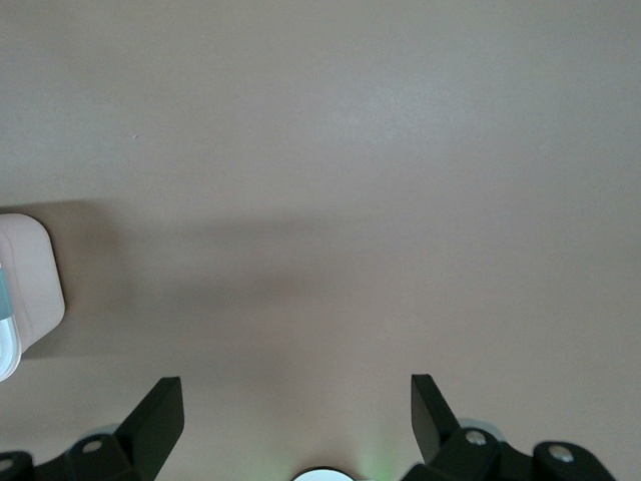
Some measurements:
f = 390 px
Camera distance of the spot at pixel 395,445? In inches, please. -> Its depth is about 26.7 in.
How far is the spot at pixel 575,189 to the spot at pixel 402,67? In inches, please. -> About 12.4 in apart.
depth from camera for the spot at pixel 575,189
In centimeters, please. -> 57.3 cm.
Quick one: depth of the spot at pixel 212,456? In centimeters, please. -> Roughly 69.4 cm.
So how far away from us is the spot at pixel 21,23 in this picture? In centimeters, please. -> Its depth is about 54.9 cm.
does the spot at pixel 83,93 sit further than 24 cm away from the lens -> Yes.
